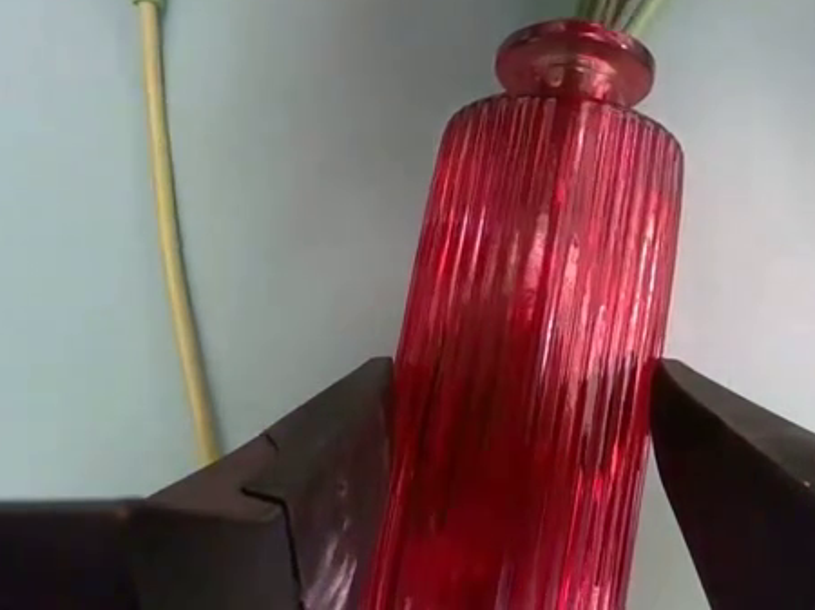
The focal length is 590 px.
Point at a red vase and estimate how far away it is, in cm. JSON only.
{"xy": [538, 303], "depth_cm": 9.3}
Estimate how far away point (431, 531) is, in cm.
9.0
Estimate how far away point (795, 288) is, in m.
0.14
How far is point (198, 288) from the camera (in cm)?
15.9
